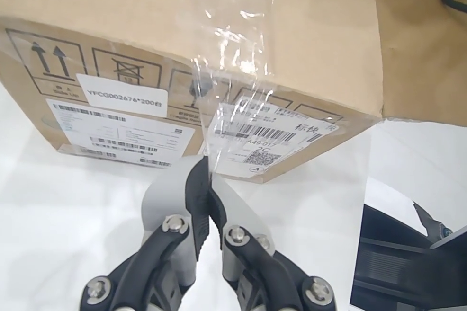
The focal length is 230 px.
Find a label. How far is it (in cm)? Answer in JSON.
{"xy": [103, 92], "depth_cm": 13.5}
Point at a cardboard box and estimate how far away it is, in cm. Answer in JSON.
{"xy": [113, 5], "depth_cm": 10.2}
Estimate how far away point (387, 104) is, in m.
0.14
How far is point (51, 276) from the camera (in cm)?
19.7
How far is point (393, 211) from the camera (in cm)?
72.8
